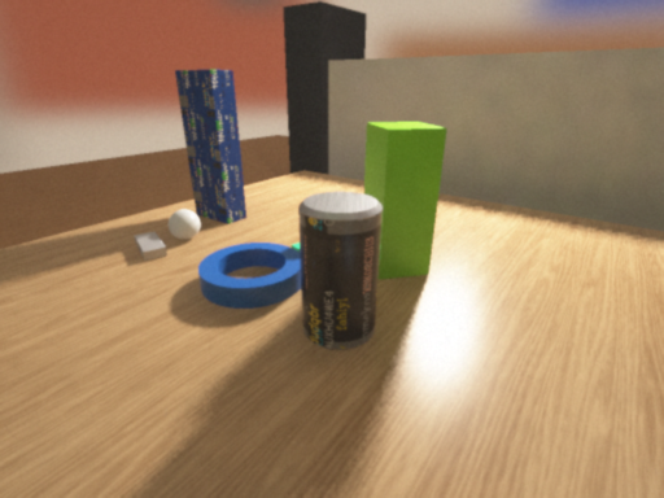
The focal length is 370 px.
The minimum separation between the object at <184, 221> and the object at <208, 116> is 5.2 centimeters.
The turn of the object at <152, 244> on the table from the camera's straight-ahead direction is 35°.
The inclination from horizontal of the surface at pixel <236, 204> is 90°.
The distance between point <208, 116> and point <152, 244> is 20.1 centimeters.
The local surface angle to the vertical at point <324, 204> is 90°.
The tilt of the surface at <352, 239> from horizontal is 90°.
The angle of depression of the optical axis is 24°.
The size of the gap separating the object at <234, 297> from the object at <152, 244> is 8.5 centimeters.
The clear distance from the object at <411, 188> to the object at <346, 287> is 7.3 centimeters.
